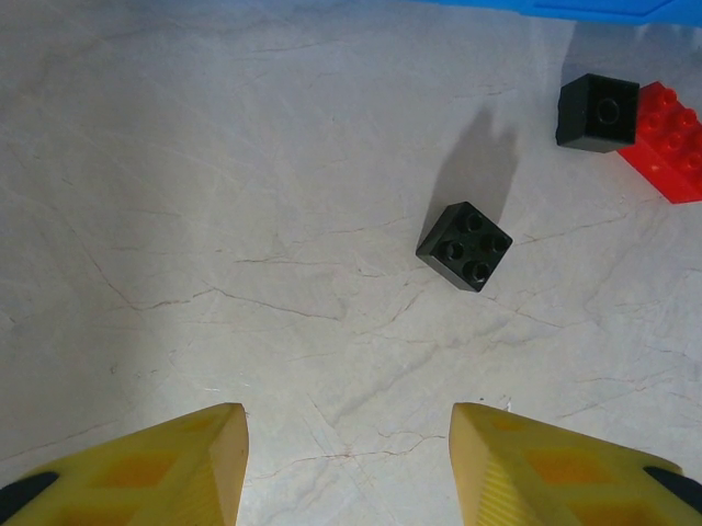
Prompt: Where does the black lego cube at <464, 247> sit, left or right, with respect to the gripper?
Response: right

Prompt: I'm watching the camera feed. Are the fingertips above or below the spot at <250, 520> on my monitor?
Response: above

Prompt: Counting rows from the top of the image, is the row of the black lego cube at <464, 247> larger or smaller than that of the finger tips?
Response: smaller

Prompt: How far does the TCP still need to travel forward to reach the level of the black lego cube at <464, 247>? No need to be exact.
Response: 0.11m

